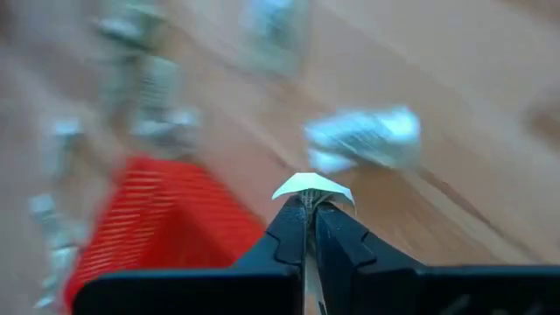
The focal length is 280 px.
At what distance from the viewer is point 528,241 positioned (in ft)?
0.47

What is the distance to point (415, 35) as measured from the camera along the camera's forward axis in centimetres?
15.5

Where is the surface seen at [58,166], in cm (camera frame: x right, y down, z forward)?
(-22.9, 0.8, 28.6)

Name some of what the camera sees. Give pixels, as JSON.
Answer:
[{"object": "sachet", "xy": [311, 182]}]

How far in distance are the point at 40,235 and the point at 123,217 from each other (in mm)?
190

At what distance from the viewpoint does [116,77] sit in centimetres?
24.3

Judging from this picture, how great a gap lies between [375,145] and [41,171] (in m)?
0.34

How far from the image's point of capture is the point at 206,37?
20.5 centimetres

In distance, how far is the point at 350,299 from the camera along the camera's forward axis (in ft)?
0.20

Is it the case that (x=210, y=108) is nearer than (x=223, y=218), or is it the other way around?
(x=223, y=218)

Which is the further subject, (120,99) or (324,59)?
(120,99)

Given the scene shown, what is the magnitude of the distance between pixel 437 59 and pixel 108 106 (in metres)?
0.26

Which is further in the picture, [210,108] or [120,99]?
[120,99]

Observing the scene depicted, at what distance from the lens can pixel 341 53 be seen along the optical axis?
0.17 metres

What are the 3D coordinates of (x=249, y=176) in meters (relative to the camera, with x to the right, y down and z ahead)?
(-0.024, 0.013, 0.203)

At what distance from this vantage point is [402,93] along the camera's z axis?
16.0 centimetres

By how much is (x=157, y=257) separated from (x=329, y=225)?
207mm

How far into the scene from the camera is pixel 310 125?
7.19 inches
